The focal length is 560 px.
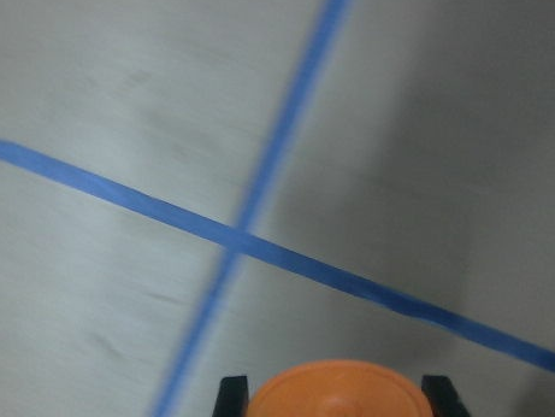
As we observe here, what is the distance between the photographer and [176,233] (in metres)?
0.273

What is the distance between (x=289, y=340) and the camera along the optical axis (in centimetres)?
28.4

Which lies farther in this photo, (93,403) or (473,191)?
(93,403)

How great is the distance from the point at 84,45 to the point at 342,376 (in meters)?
0.190

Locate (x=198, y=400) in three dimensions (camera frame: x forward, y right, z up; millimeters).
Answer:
(295, -42, -101)

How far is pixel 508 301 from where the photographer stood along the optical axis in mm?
272

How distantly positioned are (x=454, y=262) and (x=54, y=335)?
20.5cm

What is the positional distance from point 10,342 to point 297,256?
157 millimetres

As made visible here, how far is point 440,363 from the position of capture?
11.10 inches

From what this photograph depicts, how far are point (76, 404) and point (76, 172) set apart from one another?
0.413ft

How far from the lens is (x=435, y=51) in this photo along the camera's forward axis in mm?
245

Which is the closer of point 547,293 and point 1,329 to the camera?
point 547,293

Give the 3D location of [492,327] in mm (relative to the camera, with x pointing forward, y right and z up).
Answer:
(275, 107, -59)

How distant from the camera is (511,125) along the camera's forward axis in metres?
0.251

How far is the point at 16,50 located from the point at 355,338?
21.1 centimetres

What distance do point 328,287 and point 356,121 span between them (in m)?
0.082

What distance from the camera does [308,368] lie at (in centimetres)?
15.2

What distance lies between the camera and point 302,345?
284mm

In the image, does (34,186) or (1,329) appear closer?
(34,186)

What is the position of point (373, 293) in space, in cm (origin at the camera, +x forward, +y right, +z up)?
(27.5, 4.8, -4.2)

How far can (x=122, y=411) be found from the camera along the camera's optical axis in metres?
0.299
